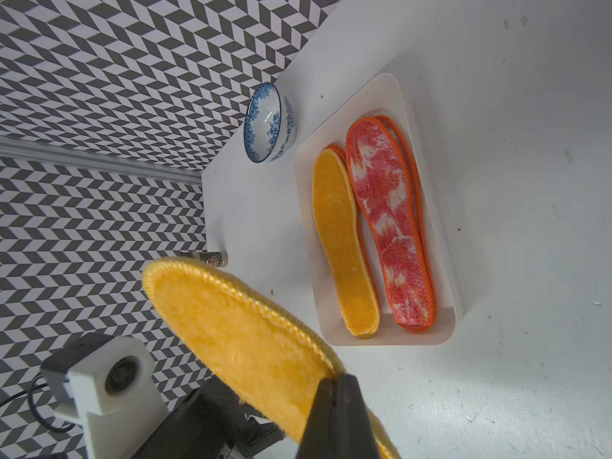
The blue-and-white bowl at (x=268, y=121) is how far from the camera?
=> Estimated at 47.5 cm.
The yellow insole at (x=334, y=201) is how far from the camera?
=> Estimated at 34.1 cm.
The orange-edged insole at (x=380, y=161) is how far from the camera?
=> Estimated at 29.8 cm.
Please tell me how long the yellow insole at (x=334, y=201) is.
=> 23.2 cm or so.
